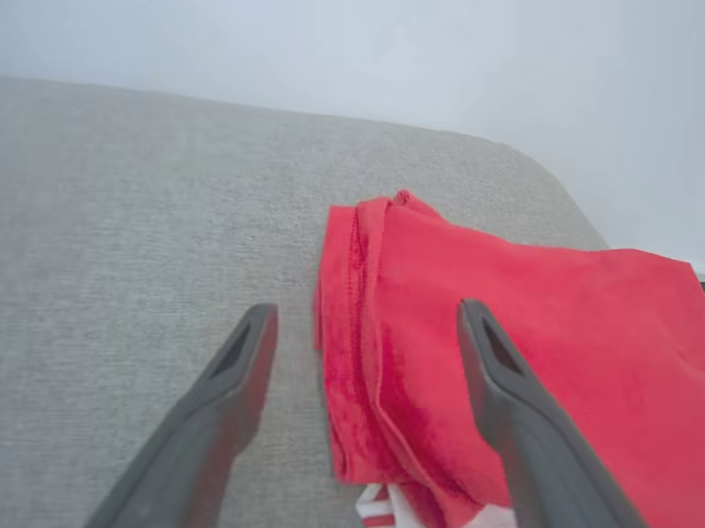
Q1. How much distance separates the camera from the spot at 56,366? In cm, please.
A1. Approx. 16 cm

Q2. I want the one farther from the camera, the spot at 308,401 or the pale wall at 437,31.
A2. The pale wall at 437,31

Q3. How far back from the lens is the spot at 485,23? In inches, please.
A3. Approx. 18 in

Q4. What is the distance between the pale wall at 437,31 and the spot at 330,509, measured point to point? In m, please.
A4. Approx. 0.46 m

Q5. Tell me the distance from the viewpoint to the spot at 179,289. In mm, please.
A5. Approx. 199 mm

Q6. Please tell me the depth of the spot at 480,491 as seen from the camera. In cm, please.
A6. Approx. 14 cm

